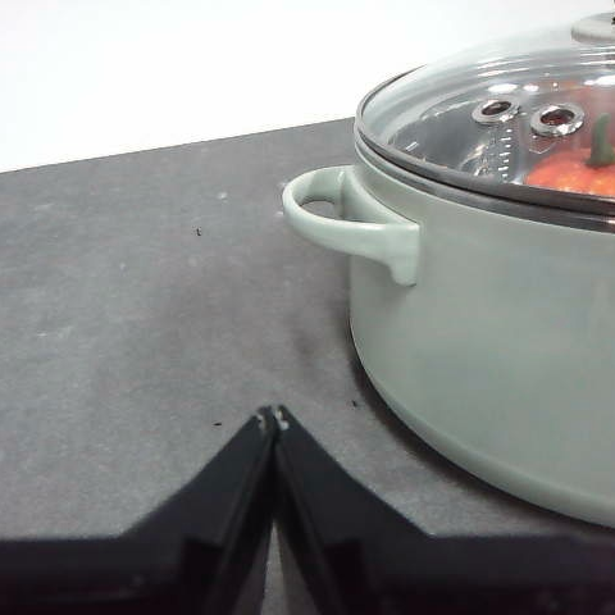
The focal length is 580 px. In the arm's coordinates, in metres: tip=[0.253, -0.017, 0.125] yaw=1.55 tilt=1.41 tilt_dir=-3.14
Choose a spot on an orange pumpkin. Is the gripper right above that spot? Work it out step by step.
Orange pumpkin: pixel (610, 174)
Spot straight below the gripper: below the picture
Offset right in the picture ≈ 0.149 m
Offset up in the picture ≈ 0.150 m
Picture right, in the arm's axes = (cos(yaw), sin(yaw)) = (cos(1.55), sin(1.55)) = (0.021, 1.000)
Picture up, in the arm's axes = (-sin(yaw), cos(yaw)) = (-1.000, 0.021)
Move = offset right × picture right + offset up × picture up = 0.149 × (0.021, 1.000) + 0.150 × (-1.000, 0.021) = (-0.147, 0.152) m
Target = tip + move = (0.253, -0.017) + (-0.147, 0.152) = (0.106, 0.135) m
Length of the move = √((-0.147)² + 0.152²) = 0.211 m
Lined up (within 0.02 m)? 0.211 ≥ 0.02, so no
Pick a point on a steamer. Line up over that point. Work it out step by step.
Steamer: pixel (506, 347)
Spot straight below the gripper: below the picture
Offset right in the picture ≈ 0.075 m
Offset up in the picture ≈ 0.058 m
Picture right, in the arm's axes = (cos(yaw), sin(yaw)) = (cos(1.55), sin(1.55)) = (0.021, 1.000)
Picture up, in the arm's axes = (-sin(yaw), cos(yaw)) = (-1.000, 0.021)
Move = offset right × picture right + offset up × picture up = 0.075 × (0.021, 1.000) + 0.058 × (-1.000, 0.021) = (-0.056, 0.076) m
Target = tip + move = (0.253, -0.017) + (-0.056, 0.076) = (0.197, 0.059) m
Length of the move = √((-0.056)² + 0.076²) = 0.094 m
Lined up before the move (within 0.02 m)? 0.094 ≥ 0.02, so no
